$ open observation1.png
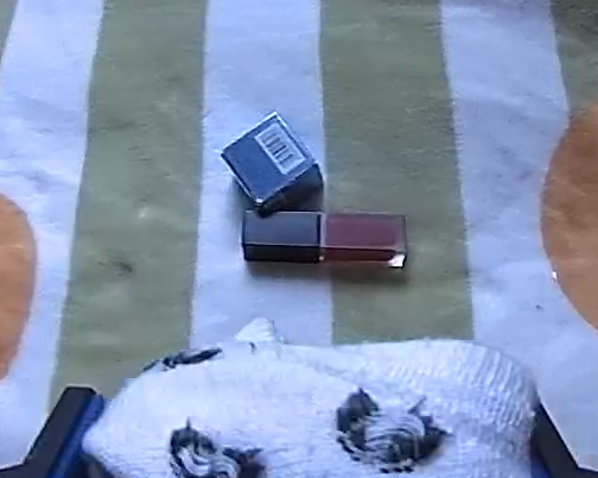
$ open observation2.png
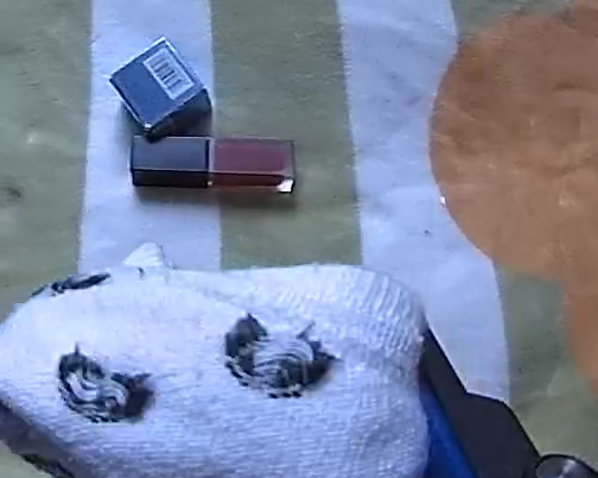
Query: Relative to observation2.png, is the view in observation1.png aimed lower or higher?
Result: higher
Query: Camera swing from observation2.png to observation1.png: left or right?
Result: left
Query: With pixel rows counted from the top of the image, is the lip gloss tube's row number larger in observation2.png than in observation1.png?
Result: no
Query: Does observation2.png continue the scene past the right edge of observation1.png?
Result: yes
